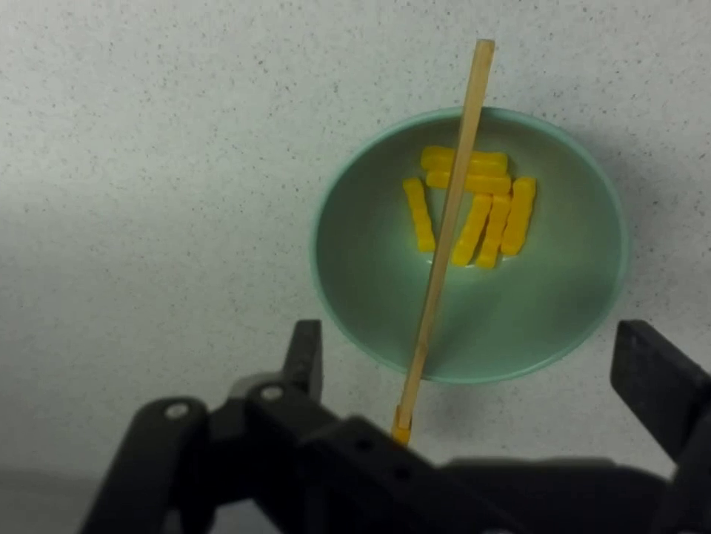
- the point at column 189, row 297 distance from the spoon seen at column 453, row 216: 26 centimetres
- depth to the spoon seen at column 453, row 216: 26 centimetres
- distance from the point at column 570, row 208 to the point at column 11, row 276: 43 centimetres
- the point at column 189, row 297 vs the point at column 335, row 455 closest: the point at column 335, row 455
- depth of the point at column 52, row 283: 45 centimetres
